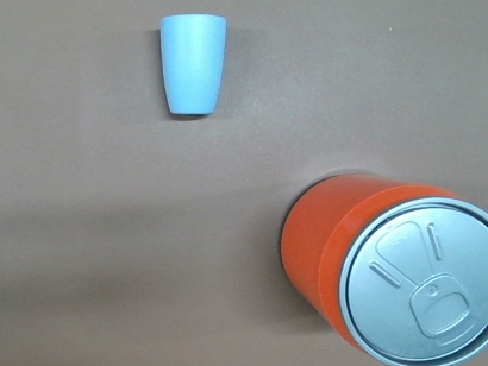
Prompt: Tell me the actual length of the light-blue cup.
Response: 10.9 cm.

Prompt: i need the depth for the grey lid
Response: 41.8 cm.

Prompt: Edge to edge, how wide is the light-blue cup?
Response: 6.9 cm.

